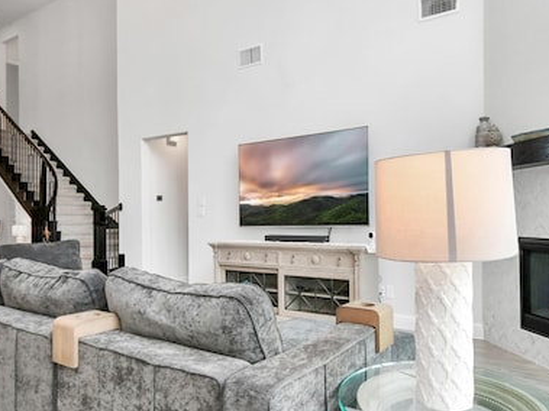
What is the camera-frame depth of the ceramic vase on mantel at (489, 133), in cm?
349.2
